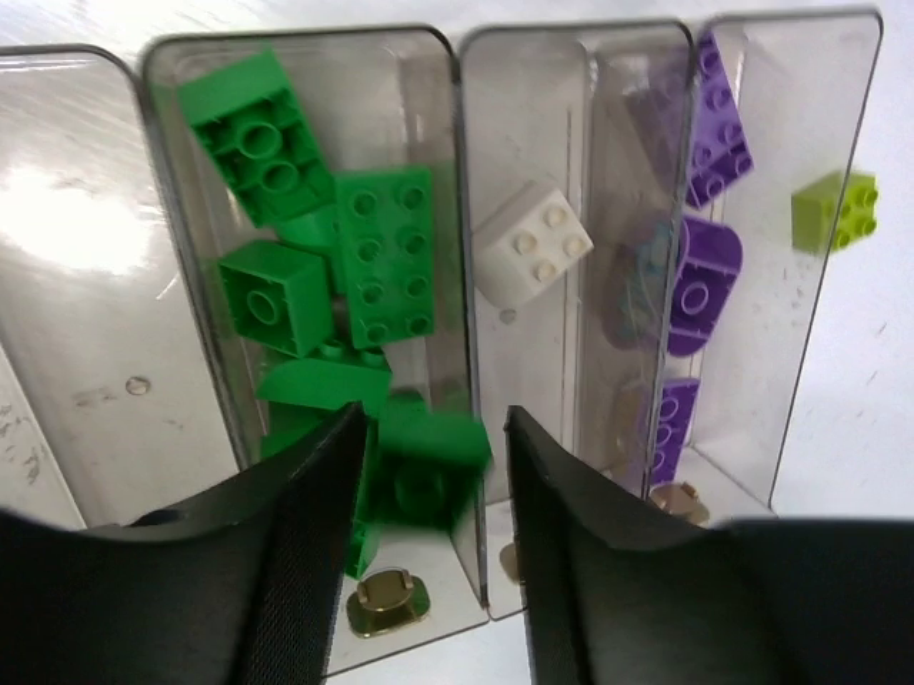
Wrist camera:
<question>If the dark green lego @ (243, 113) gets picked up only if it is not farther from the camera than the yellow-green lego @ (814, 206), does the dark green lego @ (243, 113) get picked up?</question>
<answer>Yes.</answer>
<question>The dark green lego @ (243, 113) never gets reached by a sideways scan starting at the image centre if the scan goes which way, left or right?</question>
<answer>Right.</answer>
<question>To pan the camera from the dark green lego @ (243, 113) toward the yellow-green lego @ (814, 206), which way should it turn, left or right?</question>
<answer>Right.</answer>
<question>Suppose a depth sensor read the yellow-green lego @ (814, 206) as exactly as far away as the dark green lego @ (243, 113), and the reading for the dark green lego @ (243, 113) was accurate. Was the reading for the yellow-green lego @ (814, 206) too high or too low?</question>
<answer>Too low.</answer>
